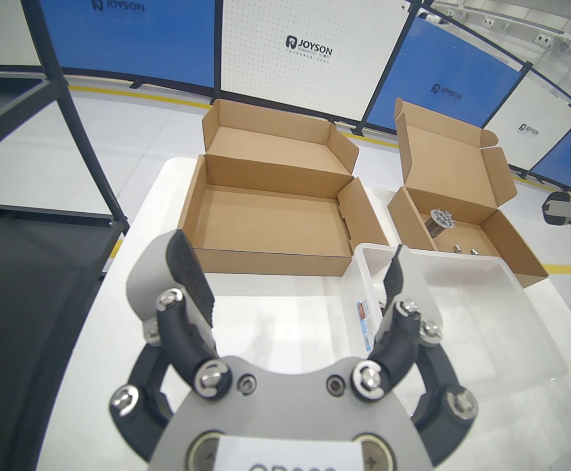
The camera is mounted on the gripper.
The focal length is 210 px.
Estimate the camera's range to the surface at (136, 57). (in cm)
151.9
Please report the distance between the lens and the surface at (240, 173). (in cm)
42.7
depth of the round metal hub at (440, 221)
(in cm)
45.6
Distance of the surface at (467, 111) from the lens? (in cm)
214.5
